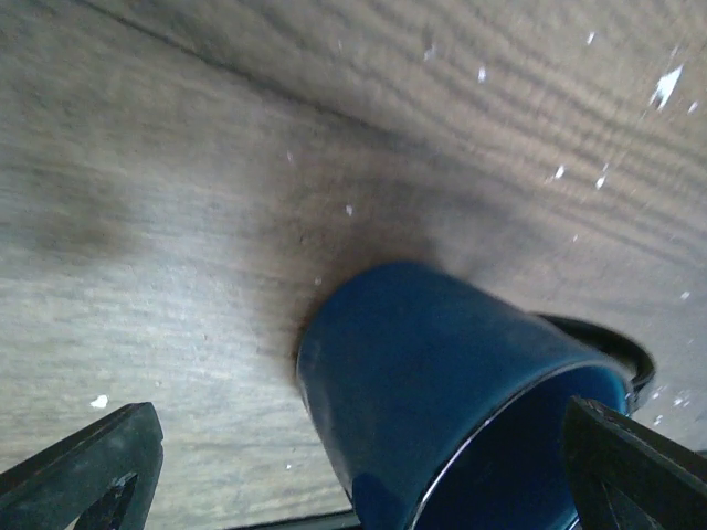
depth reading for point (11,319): 124 mm
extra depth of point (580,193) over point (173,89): 96 mm
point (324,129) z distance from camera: 145 mm
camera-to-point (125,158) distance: 122 mm
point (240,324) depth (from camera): 158 mm
